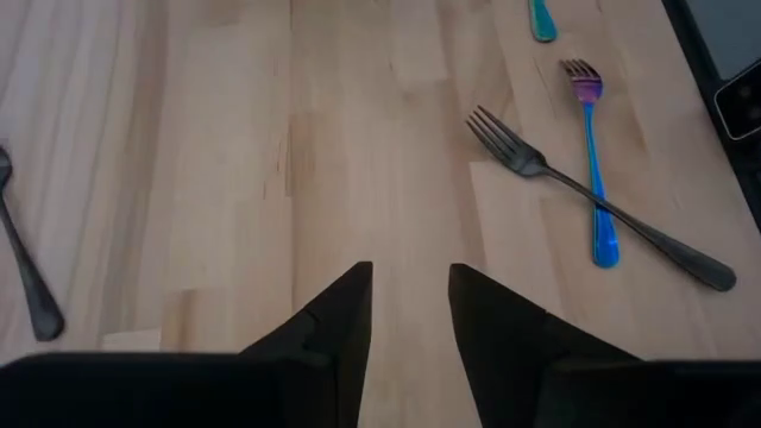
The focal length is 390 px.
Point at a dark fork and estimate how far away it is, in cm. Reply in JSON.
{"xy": [519, 156], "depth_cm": 29.1}
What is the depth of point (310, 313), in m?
0.073
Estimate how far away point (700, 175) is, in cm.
28.8
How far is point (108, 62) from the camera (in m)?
0.346
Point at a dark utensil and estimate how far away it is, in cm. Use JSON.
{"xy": [45, 315], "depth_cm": 27.3}
